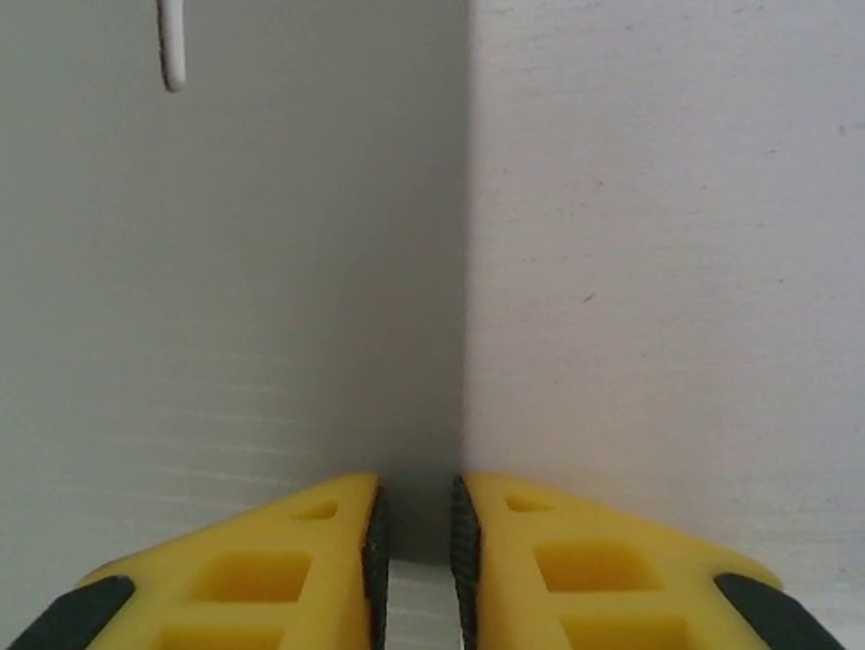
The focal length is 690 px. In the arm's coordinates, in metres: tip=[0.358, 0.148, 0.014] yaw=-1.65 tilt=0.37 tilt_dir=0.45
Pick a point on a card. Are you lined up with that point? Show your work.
Card: at (117, 279)
Spot straight below the gripper: (425, 504)
Offset right in the picture: about -0.040 m
Offset up in the picture: about 0.032 m
Picture right, in the arm's axes = (cos(yaw), sin(yaw)) = (cos(-1.65), sin(-1.65)) = (-0.079, -0.997)
Picture up, in the arm's axes = (-sin(yaw), cos(yaw)) = (0.997, -0.079)
Move = offset right * picture right + offset up * picture up = -0.040 * (-0.079, -0.997) + 0.032 * (0.997, -0.079) = (0.035, 0.037) m
Target = tip + move = (0.358, 0.148) + (0.035, 0.037) = (0.393, 0.185) m
Length of the move = sqrt(0.035^2 + 0.037^2) = 0.051 m
Lined up (within 0.02 m)? 0.051 >= 0.02, so no
